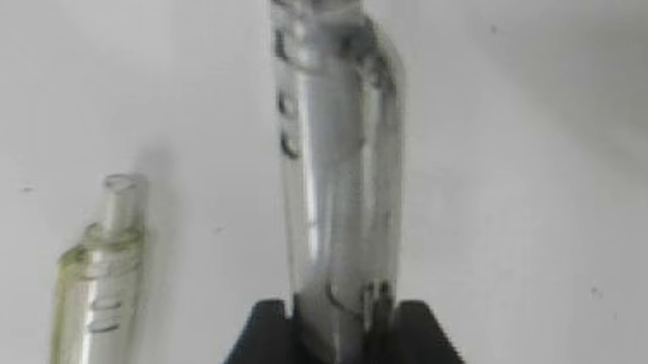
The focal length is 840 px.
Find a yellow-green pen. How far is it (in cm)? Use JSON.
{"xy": [95, 320], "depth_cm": 16.4}
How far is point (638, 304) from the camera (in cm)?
16.8
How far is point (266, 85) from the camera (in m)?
0.15
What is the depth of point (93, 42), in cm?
15.3
